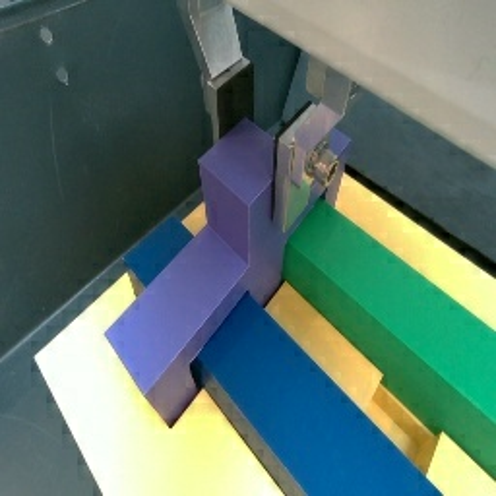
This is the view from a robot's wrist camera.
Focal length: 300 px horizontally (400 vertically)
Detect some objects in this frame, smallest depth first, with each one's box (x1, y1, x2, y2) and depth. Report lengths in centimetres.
1. blue block: [192, 294, 440, 496]; 12.8 cm
2. yellow wooden block: [418, 434, 496, 496]; 14.6 cm
3. green block: [283, 202, 496, 477]; 14.7 cm
4. yellow wooden block: [37, 275, 281, 496]; 14.8 cm
5. yellow wooden block: [267, 283, 382, 409]; 17.3 cm
6. blue block: [124, 217, 194, 287]; 17.8 cm
7. yellow wooden block: [337, 174, 496, 329]; 20.6 cm

